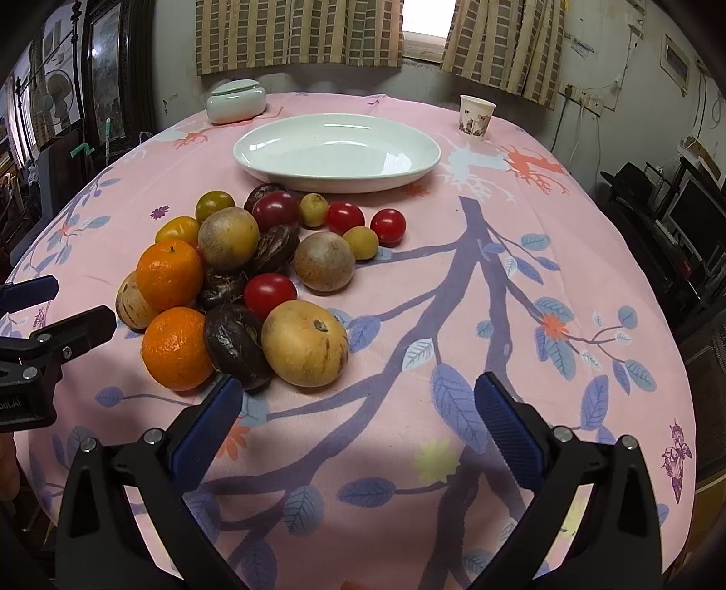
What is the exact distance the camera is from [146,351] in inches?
4.44

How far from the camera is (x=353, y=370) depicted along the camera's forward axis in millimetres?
153

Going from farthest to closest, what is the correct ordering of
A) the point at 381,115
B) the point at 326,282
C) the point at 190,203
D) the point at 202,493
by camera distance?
the point at 381,115
the point at 190,203
the point at 326,282
the point at 202,493

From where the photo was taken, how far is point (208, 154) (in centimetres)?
34.2

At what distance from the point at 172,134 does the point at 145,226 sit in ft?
1.224

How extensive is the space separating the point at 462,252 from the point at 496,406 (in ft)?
0.537

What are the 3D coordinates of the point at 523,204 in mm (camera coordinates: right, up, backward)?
(204, 114, -290)

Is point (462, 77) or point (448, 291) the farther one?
point (462, 77)

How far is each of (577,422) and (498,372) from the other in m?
0.070

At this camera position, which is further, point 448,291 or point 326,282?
point 448,291

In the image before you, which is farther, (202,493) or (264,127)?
(264,127)

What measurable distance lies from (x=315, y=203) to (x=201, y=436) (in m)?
0.197

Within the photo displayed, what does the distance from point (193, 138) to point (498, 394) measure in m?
0.590

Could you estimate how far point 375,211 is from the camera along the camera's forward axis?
0.254 metres

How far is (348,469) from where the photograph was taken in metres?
0.116

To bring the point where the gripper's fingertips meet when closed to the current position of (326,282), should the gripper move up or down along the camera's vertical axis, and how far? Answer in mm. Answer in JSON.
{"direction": "up", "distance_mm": 46}

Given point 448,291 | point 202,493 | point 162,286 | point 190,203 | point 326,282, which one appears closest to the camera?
point 202,493

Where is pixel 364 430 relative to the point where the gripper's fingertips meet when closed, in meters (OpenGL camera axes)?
(0.001, -0.031, -0.001)

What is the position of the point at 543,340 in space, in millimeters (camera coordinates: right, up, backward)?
(133, -32, -169)

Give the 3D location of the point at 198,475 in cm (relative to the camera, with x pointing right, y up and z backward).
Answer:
(-4.9, -5.4, -6.1)

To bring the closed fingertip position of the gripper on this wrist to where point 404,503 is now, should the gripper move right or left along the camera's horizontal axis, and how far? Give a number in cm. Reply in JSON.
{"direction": "right", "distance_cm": 2.0}

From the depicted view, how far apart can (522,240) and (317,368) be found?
0.781 feet

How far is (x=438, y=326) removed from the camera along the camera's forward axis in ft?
0.574

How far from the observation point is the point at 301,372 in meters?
0.122

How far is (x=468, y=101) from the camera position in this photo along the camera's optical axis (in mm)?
395

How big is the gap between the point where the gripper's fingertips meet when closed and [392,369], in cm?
3.1

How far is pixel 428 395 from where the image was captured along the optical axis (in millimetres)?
144
